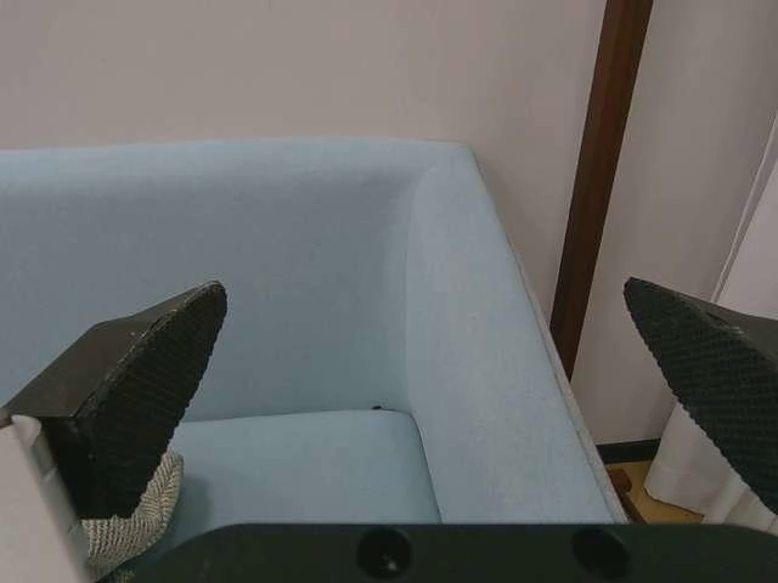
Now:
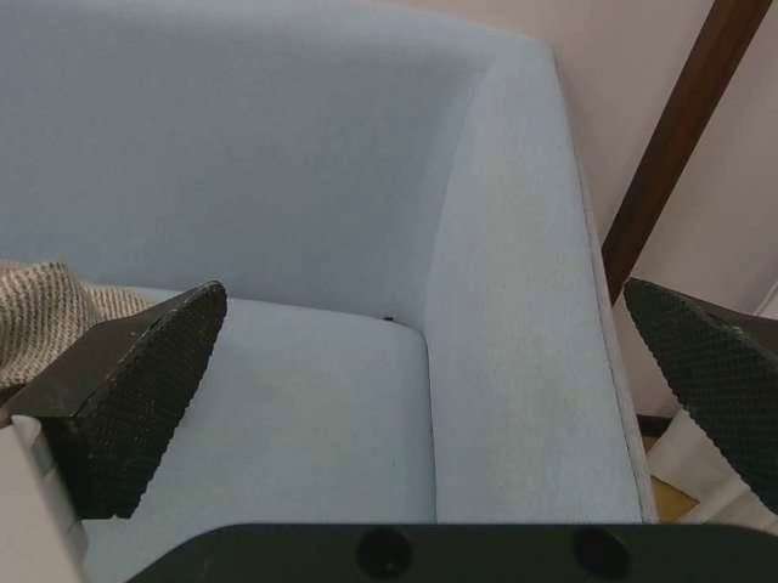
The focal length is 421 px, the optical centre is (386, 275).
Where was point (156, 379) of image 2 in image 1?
on the gripper
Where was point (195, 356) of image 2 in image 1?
on the gripper
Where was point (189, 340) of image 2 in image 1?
on the gripper
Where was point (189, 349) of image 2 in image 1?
on the gripper
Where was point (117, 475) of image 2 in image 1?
on the gripper
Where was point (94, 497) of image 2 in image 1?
on the gripper
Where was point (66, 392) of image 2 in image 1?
on the gripper
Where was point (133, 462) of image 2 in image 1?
on the gripper
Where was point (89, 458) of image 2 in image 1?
on the gripper
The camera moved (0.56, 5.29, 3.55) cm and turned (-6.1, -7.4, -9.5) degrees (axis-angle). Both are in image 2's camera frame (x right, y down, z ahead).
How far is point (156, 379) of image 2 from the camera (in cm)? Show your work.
Match in image 1: it moves with the camera, so can't triangulate
Estimated depth ≈ 8.0 cm
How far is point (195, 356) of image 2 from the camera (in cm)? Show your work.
Match in image 1: it moves with the camera, so can't triangulate
Estimated depth ≈ 9.4 cm
